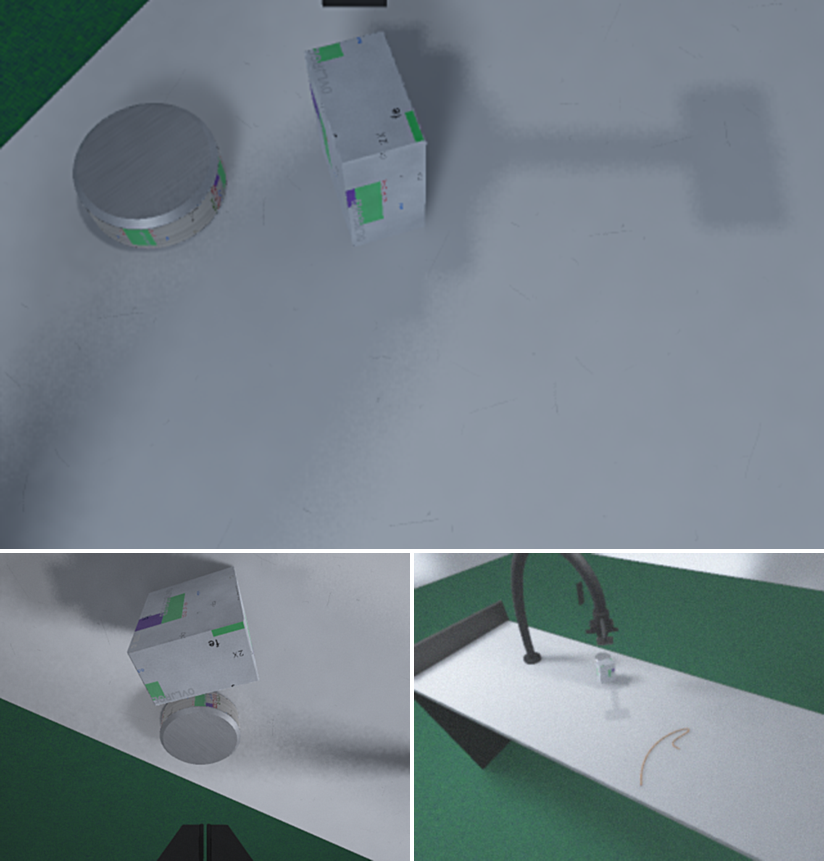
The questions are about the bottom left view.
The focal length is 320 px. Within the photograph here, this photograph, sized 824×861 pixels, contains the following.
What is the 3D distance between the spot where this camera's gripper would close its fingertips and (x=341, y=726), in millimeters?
301

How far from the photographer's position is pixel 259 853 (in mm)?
2344

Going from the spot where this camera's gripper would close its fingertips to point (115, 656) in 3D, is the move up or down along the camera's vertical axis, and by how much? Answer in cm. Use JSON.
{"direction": "up", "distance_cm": 9.2}

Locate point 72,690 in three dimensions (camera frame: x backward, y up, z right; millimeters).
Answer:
(-341, 17, -139)

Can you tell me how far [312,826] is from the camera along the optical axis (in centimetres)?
50.8

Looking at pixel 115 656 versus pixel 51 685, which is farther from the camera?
pixel 51 685

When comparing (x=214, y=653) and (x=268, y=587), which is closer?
(x=214, y=653)

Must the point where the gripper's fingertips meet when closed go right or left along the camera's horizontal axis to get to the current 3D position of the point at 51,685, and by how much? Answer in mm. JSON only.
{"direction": "left", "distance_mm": 160}

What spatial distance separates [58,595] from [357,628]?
26.4cm

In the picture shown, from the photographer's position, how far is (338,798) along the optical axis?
0.461 meters

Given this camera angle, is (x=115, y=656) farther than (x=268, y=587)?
Yes

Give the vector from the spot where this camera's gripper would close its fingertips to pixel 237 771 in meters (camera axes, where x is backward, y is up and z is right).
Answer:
(-0.309, -0.041, 0.042)

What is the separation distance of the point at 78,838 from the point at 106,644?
227.7 centimetres

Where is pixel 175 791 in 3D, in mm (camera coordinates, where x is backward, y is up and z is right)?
(-1875, -487, -169)

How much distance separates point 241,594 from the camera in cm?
27.4

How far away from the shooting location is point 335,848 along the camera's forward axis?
229.0 cm

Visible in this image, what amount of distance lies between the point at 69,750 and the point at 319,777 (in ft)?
4.882

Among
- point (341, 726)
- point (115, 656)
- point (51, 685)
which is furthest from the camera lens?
point (341, 726)

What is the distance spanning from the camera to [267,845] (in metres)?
2.268

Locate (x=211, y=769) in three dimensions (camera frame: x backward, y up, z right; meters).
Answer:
(-0.423, -0.082, 0.008)

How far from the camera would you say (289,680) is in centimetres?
33.1

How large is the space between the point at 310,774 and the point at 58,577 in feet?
1.186

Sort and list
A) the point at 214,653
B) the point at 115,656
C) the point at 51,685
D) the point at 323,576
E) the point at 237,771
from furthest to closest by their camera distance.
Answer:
the point at 237,771 > the point at 51,685 > the point at 115,656 > the point at 323,576 > the point at 214,653

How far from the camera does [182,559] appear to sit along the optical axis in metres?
0.257

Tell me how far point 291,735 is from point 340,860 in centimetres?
247.4

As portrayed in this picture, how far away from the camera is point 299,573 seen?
26.3cm

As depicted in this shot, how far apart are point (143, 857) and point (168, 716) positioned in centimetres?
238.3
